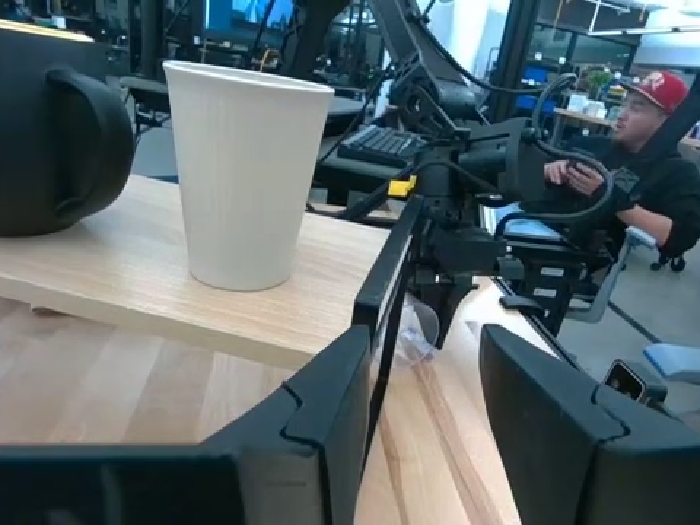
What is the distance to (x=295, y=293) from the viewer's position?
262mm

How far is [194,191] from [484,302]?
492mm

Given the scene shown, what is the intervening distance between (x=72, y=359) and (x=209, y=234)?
0.262m

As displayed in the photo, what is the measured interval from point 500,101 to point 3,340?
67.7 centimetres

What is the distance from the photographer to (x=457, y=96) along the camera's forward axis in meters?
0.468

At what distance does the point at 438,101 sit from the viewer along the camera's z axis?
0.447 m

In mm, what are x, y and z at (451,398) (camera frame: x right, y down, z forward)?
(94, 127, 431)

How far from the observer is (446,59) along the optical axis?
503 millimetres

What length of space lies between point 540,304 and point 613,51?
14.032 ft

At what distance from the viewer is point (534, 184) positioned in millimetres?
413

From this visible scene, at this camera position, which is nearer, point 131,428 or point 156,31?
point 131,428

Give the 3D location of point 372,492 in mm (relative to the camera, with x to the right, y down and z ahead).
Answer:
(16, 158, 323)

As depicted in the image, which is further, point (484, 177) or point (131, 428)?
point (484, 177)

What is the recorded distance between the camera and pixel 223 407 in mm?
385

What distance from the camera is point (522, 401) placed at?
0.079m

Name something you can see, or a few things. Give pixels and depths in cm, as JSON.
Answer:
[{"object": "table", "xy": [330, 400], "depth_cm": 7.0}]

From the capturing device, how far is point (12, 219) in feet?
0.850

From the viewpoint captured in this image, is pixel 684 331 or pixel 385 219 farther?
pixel 684 331
